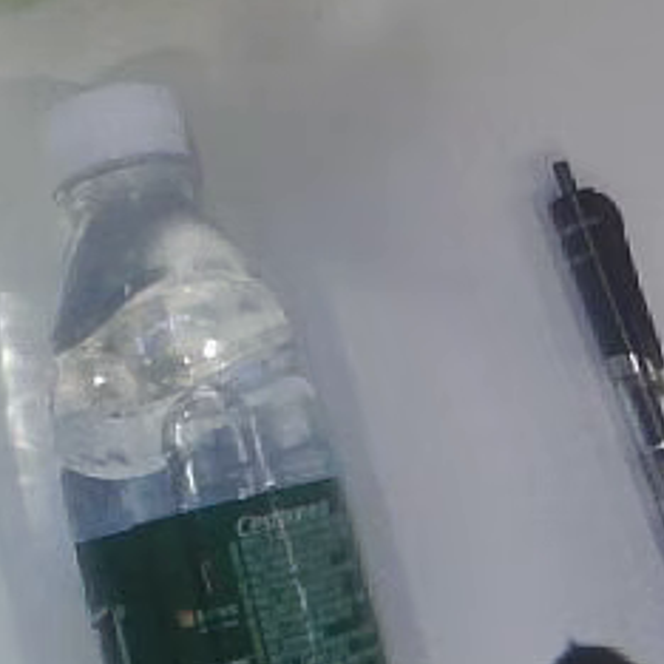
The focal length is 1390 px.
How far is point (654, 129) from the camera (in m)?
0.363
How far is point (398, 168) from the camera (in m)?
0.353
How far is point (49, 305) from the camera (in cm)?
33.7
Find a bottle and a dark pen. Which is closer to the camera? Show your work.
Bottle: pixel (222, 571), depth ≈ 27.5 cm
Dark pen: pixel (588, 222), depth ≈ 34.8 cm
Comparison: 27.5 < 34.8
Closer: bottle
